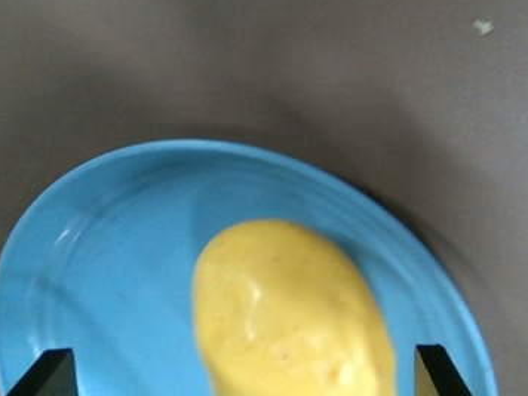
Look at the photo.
You point straight at the plate seen at (x=97, y=258) after moving 0.063 m to the left and 0.009 m up.
The plate seen at (x=97, y=258) has a depth from the camera of 0.227 m.
